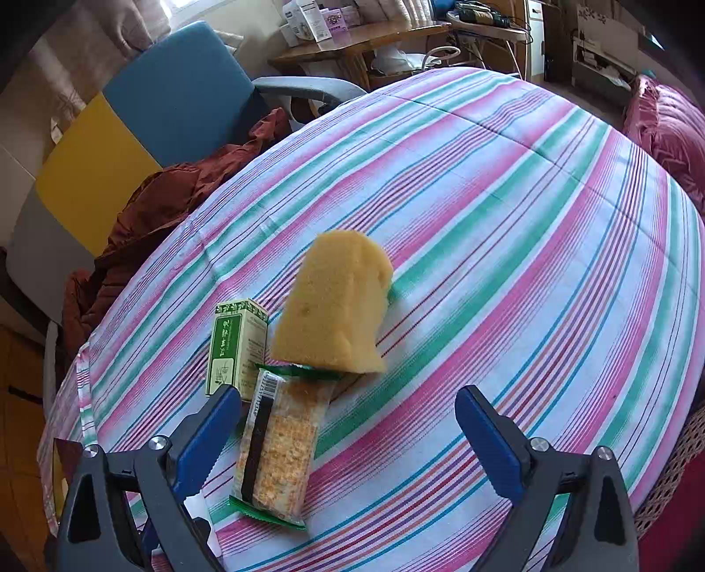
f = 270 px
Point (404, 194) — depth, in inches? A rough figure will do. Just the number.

8

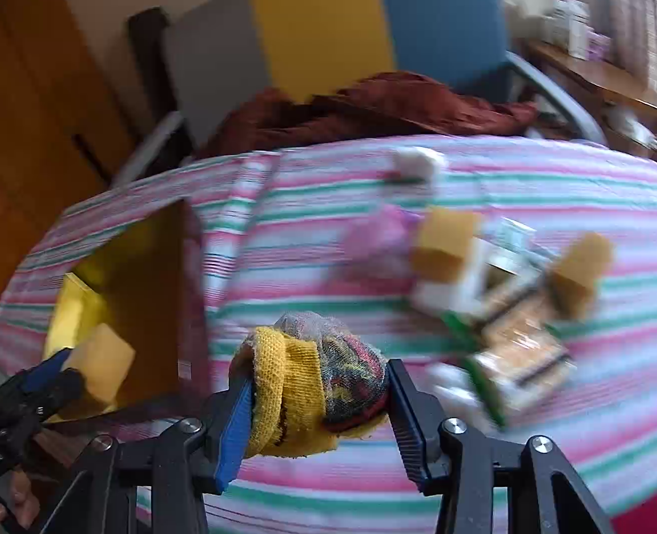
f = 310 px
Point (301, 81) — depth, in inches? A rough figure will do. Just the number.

33

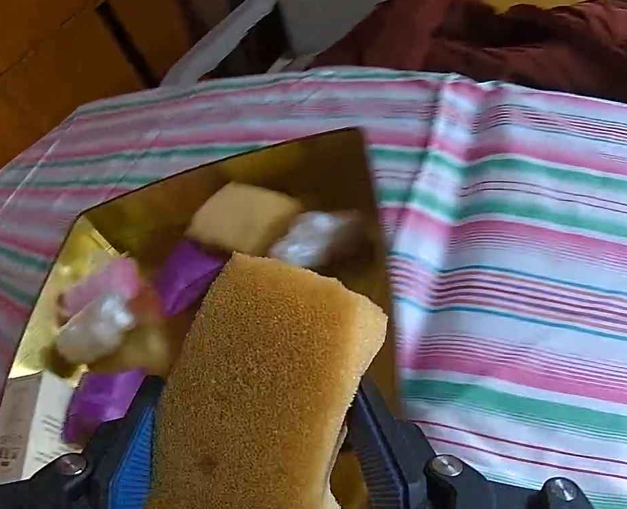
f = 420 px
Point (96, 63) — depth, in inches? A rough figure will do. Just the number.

38

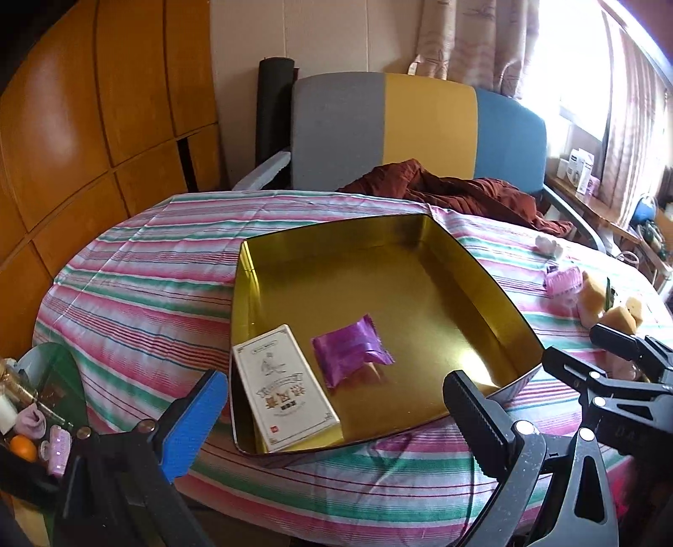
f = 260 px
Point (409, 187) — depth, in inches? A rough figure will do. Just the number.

24

